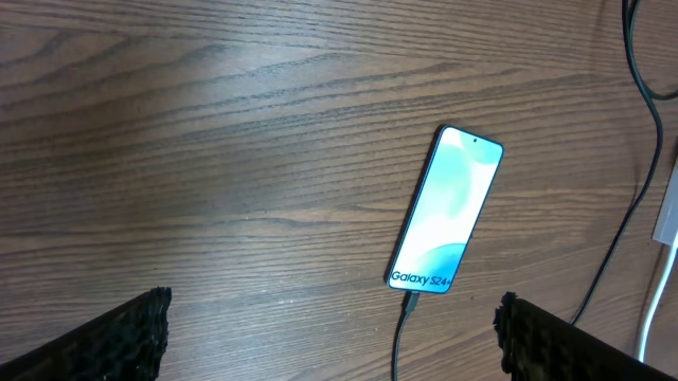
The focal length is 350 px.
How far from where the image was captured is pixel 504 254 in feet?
1.228

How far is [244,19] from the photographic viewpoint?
226 mm

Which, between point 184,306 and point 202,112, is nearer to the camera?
point 202,112

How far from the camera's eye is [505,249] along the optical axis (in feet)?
1.224

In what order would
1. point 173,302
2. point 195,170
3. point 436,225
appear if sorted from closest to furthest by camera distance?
point 195,170
point 173,302
point 436,225

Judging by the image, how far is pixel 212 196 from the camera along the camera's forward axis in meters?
0.251

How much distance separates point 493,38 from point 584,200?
0.757ft

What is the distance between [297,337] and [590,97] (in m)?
0.379

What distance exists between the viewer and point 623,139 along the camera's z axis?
1.276 feet

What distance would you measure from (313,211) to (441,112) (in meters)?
0.139

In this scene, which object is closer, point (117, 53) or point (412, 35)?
point (117, 53)

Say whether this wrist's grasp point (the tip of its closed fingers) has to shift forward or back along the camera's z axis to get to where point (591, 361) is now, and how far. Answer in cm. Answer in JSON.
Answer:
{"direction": "back", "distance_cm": 2.9}

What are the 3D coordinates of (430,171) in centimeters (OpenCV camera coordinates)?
(7.9, -1.7, 30.1)

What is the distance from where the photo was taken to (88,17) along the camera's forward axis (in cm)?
19.8

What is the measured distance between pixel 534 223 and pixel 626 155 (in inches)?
5.74

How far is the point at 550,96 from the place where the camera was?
13.18 inches

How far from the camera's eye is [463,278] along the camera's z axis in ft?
1.191

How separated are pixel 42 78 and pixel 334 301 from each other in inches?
10.35

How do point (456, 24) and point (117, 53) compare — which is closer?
point (117, 53)

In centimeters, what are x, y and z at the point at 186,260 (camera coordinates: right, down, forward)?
(-11.5, 5.2, 25.8)

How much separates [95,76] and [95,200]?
79 millimetres

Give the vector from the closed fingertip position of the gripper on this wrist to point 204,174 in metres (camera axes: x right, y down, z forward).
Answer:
(-0.095, -0.046, 0.150)

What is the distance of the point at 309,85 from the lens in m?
0.252

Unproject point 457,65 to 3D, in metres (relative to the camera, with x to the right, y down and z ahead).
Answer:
(0.099, -0.107, 0.289)

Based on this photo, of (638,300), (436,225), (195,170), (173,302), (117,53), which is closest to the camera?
(117,53)

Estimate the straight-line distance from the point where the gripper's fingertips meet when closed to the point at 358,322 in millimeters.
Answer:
254

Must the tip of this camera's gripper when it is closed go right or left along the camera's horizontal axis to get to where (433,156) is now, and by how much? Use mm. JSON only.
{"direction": "right", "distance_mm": 82}
